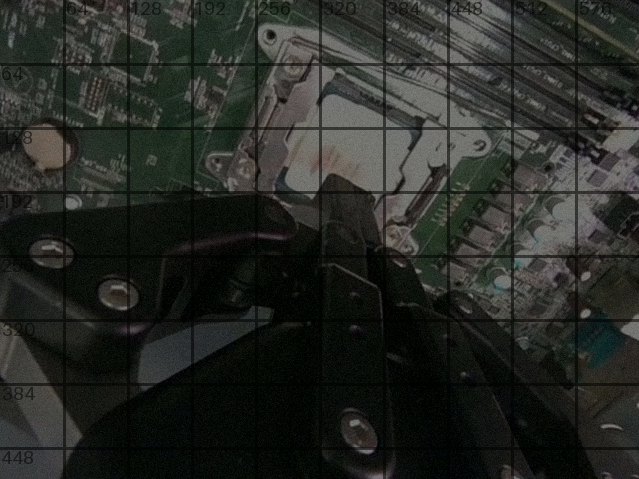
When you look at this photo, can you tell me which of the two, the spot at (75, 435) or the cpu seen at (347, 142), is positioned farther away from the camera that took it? cpu seen at (347, 142)
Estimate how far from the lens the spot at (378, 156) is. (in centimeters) 19.0
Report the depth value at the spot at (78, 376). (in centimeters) 6.9
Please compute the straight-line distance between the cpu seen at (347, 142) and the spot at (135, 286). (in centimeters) 12.8
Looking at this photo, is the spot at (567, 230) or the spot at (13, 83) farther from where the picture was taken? spot at (567, 230)
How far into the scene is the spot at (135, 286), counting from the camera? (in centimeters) 7.4
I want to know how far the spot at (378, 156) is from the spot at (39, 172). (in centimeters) 14.8
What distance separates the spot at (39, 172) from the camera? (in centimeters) 20.2
